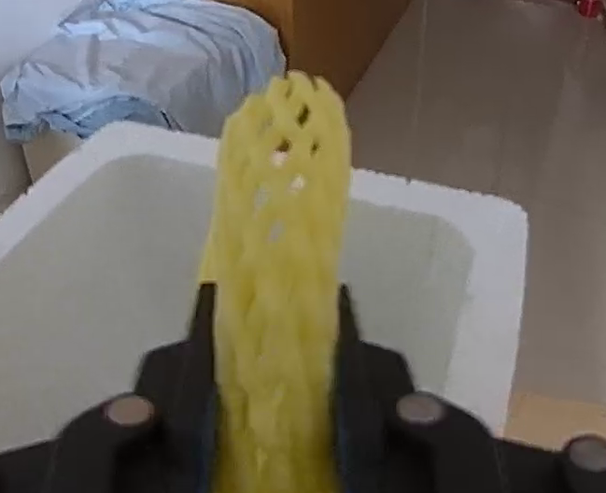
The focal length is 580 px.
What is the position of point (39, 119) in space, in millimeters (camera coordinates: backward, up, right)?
(-1165, 272, -591)

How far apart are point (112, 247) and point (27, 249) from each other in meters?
0.044

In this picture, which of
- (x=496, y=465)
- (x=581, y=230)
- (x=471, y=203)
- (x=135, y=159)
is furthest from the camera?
(x=581, y=230)

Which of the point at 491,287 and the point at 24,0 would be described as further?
the point at 24,0

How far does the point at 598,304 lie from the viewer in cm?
133.9

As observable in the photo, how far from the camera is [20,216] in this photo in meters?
0.188

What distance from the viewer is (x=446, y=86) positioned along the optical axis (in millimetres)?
2245

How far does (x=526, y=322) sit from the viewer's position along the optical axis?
51.62 inches

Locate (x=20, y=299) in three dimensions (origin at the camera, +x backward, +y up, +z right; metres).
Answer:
(-0.182, -0.021, -0.097)

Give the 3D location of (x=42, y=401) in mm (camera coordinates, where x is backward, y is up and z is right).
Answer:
(-198, -62, -97)

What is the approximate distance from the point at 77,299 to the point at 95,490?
159mm

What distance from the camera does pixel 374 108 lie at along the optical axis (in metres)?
2.093

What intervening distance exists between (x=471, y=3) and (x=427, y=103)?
4.619 ft

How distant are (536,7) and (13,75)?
3052 mm

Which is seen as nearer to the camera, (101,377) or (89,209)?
(89,209)

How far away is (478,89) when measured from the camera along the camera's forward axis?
88.44 inches

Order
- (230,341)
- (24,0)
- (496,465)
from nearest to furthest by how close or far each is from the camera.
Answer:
(496,465)
(230,341)
(24,0)

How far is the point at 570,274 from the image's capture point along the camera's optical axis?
142.6cm

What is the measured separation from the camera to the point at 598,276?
141.6 cm

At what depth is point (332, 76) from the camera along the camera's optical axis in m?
1.859

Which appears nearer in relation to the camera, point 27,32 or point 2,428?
point 2,428

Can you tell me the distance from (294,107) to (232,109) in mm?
1243

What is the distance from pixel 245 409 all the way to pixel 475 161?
73.94 inches
